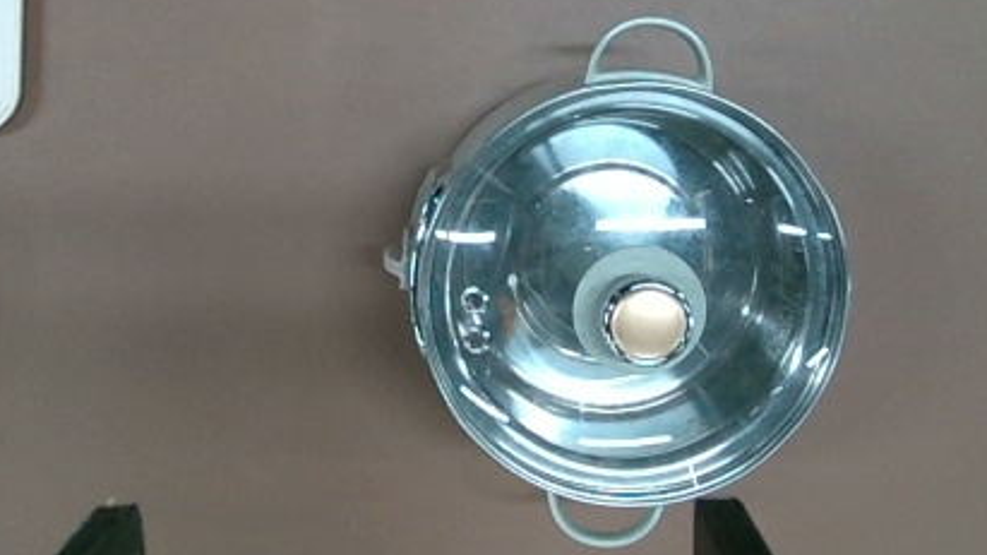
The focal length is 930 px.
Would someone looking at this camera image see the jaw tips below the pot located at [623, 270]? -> Yes.
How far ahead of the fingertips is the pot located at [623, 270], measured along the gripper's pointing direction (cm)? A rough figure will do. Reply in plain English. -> In the pointing direction, the distance still to close between the jaws and the pot located at [623, 270] is 32 centimeters.
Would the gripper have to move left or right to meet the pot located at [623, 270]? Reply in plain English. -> With the gripper as reference, the pot located at [623, 270] sits to the right.
